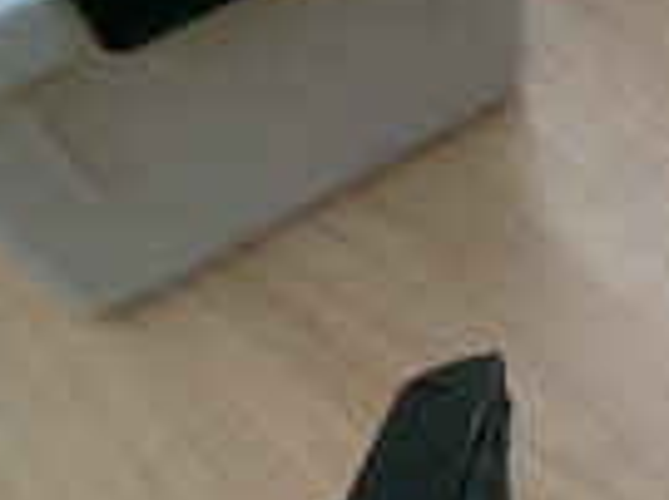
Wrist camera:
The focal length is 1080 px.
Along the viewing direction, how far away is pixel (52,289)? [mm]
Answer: About 318 mm.
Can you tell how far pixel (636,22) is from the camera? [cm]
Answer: 35.5 cm from the camera.
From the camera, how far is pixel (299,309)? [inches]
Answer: Pixel (299,309) sits about 12.9 in away.
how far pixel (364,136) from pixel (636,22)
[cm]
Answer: About 10.7 cm apart.
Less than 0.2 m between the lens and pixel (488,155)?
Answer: no
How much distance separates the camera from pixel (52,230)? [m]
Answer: That's 0.287 m.
